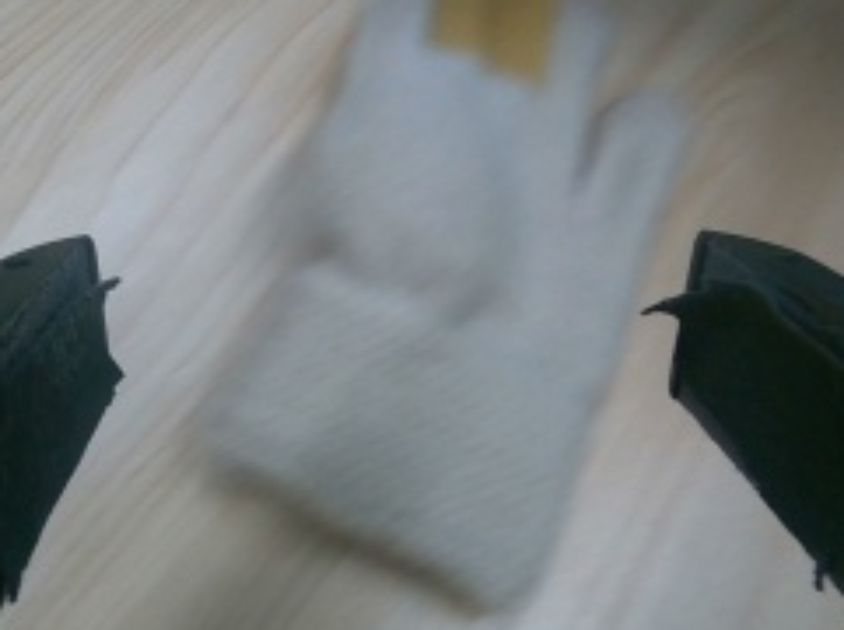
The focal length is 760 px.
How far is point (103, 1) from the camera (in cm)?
24.3
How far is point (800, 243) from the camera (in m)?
0.264
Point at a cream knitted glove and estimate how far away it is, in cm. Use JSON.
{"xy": [407, 404], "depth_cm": 19.4}
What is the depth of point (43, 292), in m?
0.087
